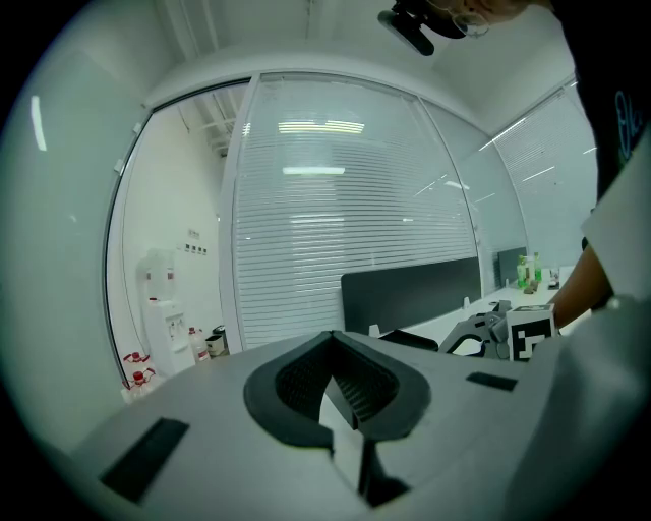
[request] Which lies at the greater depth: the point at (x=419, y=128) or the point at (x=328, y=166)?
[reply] the point at (x=419, y=128)
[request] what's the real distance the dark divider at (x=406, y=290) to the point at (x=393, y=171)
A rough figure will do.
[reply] 549 mm
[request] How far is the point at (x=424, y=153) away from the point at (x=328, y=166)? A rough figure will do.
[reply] 626 mm
